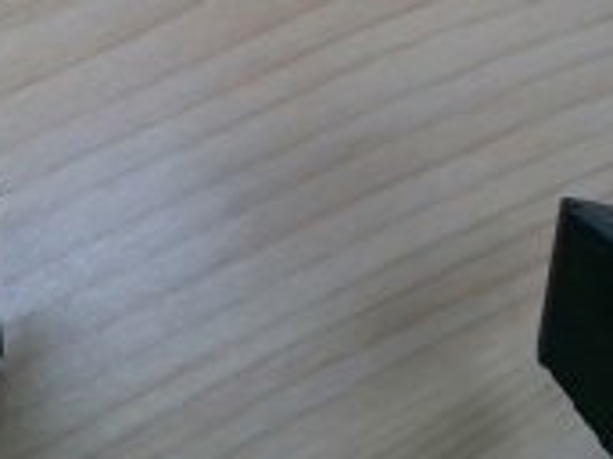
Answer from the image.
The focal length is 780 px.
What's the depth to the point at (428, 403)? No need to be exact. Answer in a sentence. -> The point at (428, 403) lies at roughly 12 centimetres from the camera.
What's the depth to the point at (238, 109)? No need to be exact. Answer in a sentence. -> The point at (238, 109) lies at roughly 13 centimetres from the camera.
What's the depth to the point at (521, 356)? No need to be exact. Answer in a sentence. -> The point at (521, 356) lies at roughly 12 centimetres from the camera.
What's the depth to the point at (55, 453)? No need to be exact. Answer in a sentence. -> The point at (55, 453) lies at roughly 10 centimetres from the camera.
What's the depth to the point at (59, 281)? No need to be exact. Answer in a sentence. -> The point at (59, 281) lies at roughly 11 centimetres from the camera.
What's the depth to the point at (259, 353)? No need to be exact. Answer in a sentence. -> The point at (259, 353) lies at roughly 11 centimetres from the camera.
